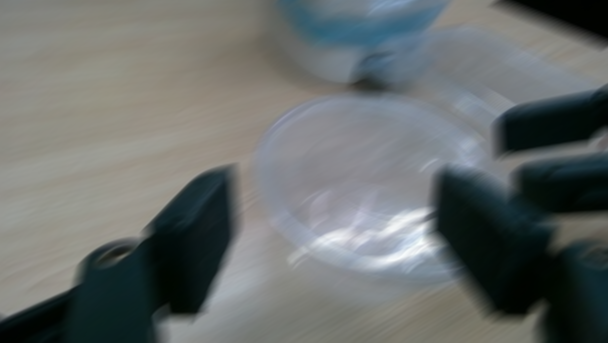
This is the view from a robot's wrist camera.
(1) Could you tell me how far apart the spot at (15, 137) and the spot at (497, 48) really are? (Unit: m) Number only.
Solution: 0.409
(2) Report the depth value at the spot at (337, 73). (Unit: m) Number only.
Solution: 0.305
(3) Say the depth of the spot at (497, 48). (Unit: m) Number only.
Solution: 0.283
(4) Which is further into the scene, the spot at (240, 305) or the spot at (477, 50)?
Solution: spot at (477, 50)
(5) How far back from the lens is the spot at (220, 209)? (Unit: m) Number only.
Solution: 0.087
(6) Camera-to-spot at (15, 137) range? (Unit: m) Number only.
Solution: 0.232
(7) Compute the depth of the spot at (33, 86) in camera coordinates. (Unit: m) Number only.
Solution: 0.280
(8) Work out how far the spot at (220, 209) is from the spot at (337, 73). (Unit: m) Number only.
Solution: 0.249
